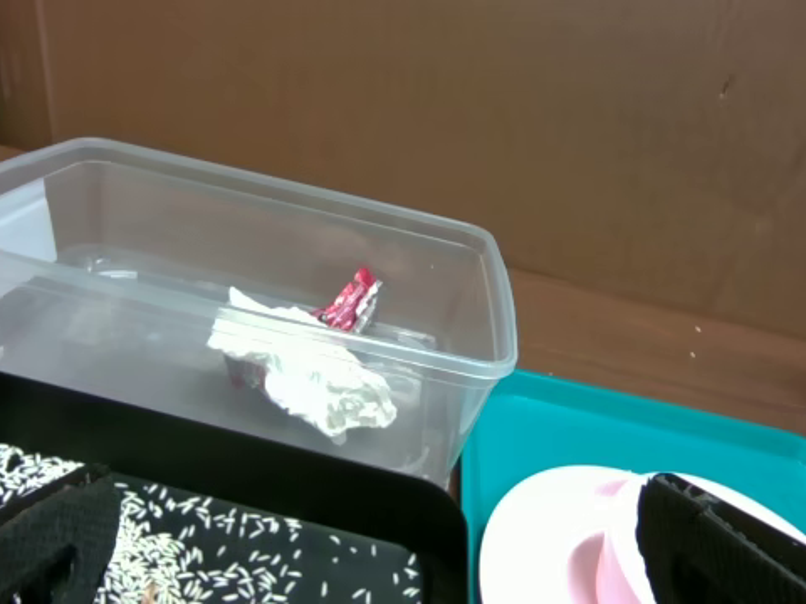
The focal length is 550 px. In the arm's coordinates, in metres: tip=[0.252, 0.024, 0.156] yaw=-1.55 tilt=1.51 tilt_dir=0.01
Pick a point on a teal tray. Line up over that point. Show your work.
Teal tray: at (556, 421)
Going straight down, the gripper lands: below the image
Error right in the image ≈ 0.166 m
Error up in the image ≈ 0.235 m
Image right, in the arm's axes = (cos(yaw), sin(yaw)) = (cos(-1.55), sin(-1.55)) = (0.021, -1.000)
Image up, in the arm's axes = (-sin(yaw), cos(yaw)) = (1.000, 0.021)
Move = error right * image right + error up * image up = 0.166 * (0.021, -1.000) + 0.235 * (1.000, 0.021) = (0.238, -0.161) m
New position = tip + move = (0.252, 0.024) + (0.238, -0.161) = (0.490, -0.137) m
Length of the move = sqrt(0.238^2 + (-0.161)^2) = 0.287 m
Already lined up (within 0.02 m)? 0.287 >= 0.02, so no
